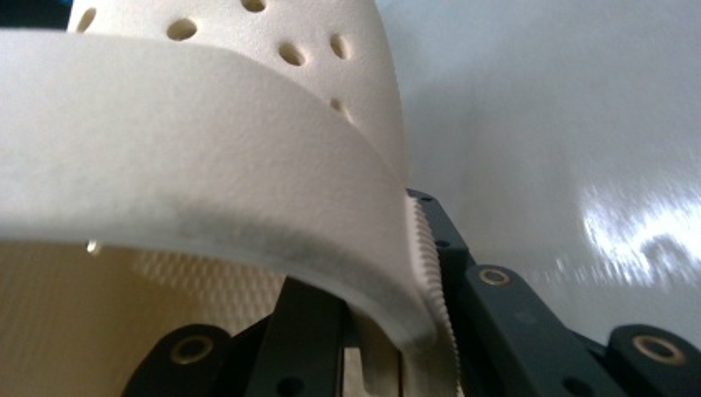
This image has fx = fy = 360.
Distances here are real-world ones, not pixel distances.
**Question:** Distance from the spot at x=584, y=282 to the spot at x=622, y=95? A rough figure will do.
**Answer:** 6 inches

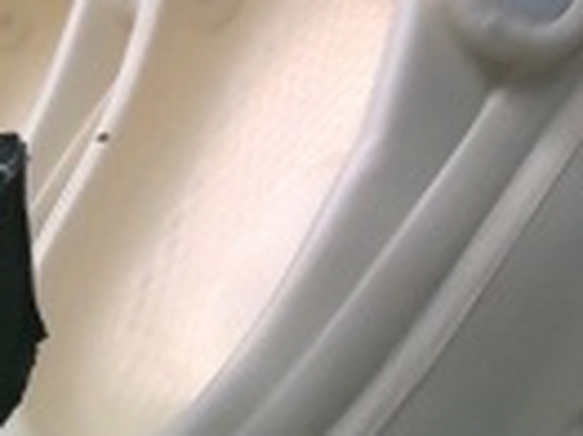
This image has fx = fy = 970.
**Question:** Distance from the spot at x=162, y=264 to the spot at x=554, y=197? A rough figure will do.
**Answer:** 3 inches

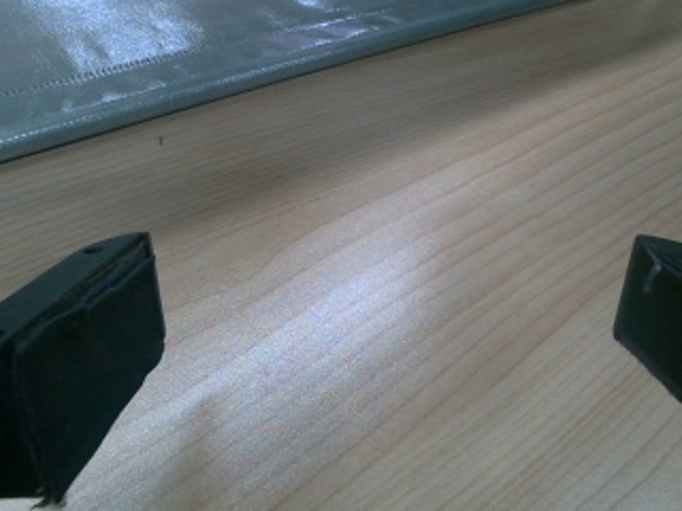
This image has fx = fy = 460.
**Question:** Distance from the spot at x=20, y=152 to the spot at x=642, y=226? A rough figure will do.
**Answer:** 10 inches

